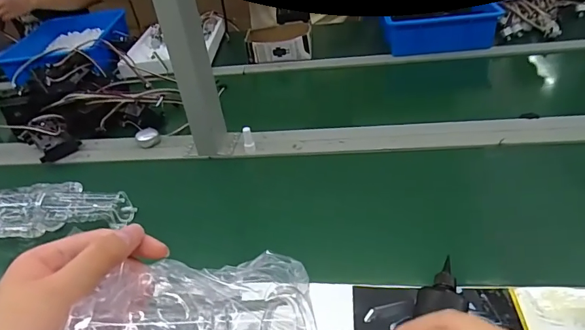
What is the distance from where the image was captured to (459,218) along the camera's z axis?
651mm

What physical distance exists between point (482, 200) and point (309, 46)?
0.645 meters

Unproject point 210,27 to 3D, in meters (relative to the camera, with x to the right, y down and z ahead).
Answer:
(-0.248, -0.417, 1.286)

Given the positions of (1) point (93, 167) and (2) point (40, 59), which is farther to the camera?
(2) point (40, 59)

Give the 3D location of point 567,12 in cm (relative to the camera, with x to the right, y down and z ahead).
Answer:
(75.8, -41.9, 117.2)

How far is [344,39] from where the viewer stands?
144.3cm

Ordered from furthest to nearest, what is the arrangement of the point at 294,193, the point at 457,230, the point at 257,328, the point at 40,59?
1. the point at 40,59
2. the point at 294,193
3. the point at 457,230
4. the point at 257,328

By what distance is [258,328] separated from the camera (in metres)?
0.239

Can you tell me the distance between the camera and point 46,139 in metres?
0.851

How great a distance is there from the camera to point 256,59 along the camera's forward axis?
113.3 cm

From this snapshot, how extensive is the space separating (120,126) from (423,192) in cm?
65.4

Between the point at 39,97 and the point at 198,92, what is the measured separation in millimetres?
411

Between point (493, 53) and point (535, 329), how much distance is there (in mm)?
763

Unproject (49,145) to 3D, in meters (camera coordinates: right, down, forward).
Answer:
(-0.475, -0.038, 0.830)

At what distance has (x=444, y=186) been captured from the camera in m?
0.682

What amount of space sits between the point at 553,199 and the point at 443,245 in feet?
0.554

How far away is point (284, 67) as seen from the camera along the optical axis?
1093 mm

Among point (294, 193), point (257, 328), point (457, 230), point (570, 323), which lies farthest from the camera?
point (294, 193)

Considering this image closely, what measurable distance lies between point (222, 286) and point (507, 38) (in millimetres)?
1106

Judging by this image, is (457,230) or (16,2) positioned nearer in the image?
(457,230)

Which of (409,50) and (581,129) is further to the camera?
(409,50)

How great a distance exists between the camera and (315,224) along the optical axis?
28.99 inches

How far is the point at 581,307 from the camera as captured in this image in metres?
0.474
